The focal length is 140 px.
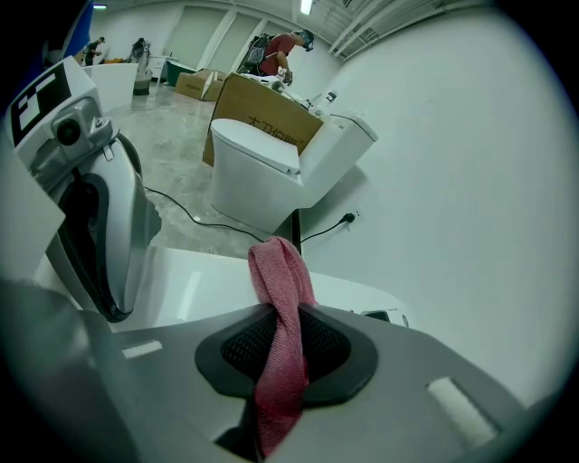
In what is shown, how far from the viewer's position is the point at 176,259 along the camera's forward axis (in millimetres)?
103

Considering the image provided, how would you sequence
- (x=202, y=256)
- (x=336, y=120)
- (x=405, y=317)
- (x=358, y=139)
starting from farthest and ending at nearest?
1. (x=336, y=120)
2. (x=358, y=139)
3. (x=405, y=317)
4. (x=202, y=256)

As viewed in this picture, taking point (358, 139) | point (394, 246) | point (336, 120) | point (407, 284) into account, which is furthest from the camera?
point (336, 120)

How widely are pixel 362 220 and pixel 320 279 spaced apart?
16.70 inches

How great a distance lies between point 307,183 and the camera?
0.554 metres

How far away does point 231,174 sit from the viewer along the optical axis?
531 millimetres

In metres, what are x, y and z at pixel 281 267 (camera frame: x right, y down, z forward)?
(-0.006, 0.029, 0.110)

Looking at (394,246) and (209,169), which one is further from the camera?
(209,169)

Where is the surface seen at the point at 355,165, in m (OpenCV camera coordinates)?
(0.340, -0.345, 0.626)

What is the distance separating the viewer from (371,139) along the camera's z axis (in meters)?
0.395

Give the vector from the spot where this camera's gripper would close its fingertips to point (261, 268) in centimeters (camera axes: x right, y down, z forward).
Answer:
(-1.6, -2.3, 0.4)

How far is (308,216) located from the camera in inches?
33.86

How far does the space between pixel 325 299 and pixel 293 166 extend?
20.17 inches

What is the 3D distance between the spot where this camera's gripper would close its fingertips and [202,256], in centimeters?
8.3

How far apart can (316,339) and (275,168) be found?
1.787ft

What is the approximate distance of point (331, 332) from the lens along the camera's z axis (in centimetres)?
6.3

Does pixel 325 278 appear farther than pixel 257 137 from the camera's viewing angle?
No

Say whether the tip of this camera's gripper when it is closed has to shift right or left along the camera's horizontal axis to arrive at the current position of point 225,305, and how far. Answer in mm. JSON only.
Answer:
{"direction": "left", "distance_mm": 46}

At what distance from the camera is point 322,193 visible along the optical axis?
0.586 m

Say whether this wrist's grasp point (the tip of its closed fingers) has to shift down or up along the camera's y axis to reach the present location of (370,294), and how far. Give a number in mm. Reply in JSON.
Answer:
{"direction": "down", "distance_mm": 37}

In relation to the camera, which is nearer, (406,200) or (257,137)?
(406,200)

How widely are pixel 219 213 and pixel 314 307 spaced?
2.584 feet

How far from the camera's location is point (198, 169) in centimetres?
83.0

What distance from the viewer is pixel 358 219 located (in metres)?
0.506

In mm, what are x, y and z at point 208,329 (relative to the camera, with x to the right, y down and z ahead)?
(-39, 47, 52)

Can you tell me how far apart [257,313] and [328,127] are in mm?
733

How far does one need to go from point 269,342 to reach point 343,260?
479 mm
